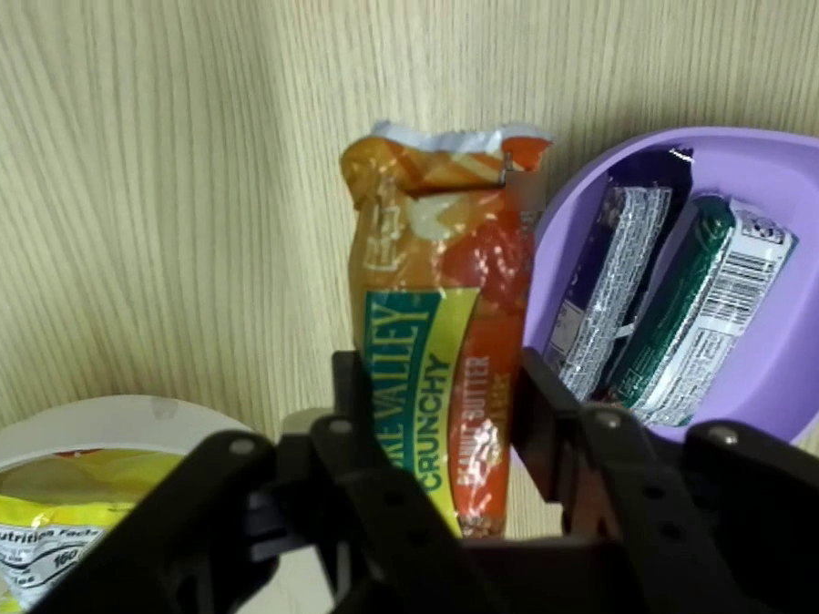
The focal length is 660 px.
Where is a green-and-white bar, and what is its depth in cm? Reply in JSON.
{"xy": [713, 311], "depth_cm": 30.5}
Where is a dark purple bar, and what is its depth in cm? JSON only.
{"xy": [614, 272], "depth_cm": 29.0}
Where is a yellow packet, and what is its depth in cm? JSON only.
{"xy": [40, 523], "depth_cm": 24.2}
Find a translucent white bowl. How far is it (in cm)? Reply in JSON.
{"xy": [117, 410], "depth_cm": 25.9}
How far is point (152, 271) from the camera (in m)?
0.296
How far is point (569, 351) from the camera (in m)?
0.311
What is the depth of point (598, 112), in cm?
28.9
